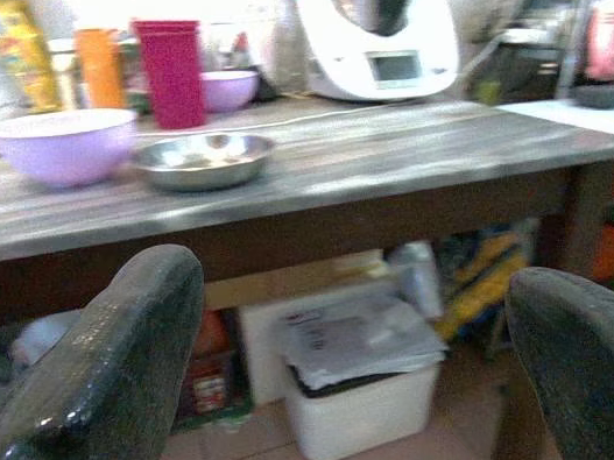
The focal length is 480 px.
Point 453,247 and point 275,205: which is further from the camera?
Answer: Point 453,247
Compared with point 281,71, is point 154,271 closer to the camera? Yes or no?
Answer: Yes
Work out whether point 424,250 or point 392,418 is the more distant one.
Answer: Point 424,250
